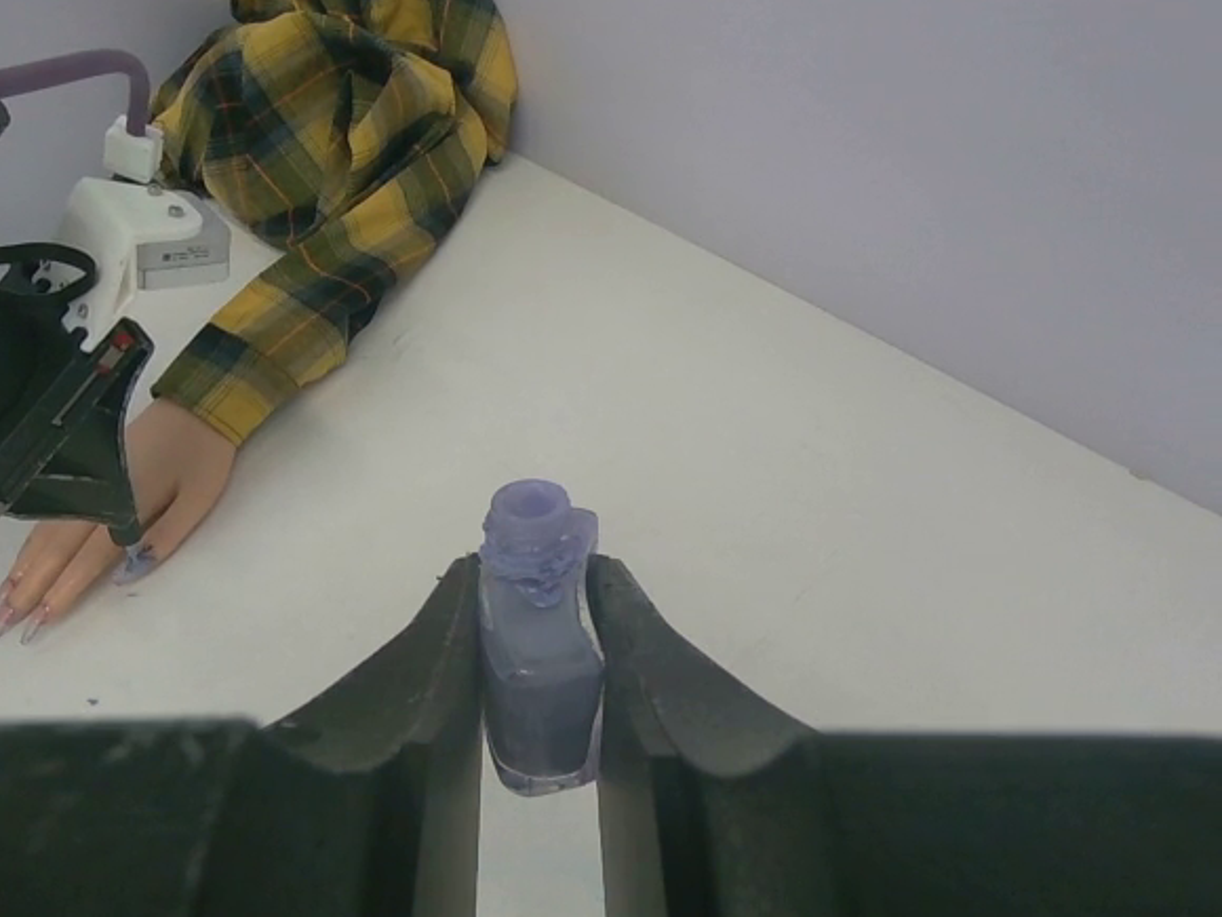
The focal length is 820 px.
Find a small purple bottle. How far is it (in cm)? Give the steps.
Pixel: (540, 644)
Edge pixels: (535, 481), (548, 790)
Span in pixels = sqrt((548 - 535)**2 + (790 - 481)**2) = 309 px
Physical span ~ 4.7 cm
Depth = focal length * physical span / span in pixels = 820 * 4.7 / 309 = 12.5 cm
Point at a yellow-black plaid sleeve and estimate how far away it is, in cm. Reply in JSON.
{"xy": [344, 116], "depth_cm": 63.0}
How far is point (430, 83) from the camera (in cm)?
61.0
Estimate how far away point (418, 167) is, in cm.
63.0
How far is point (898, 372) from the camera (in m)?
0.550
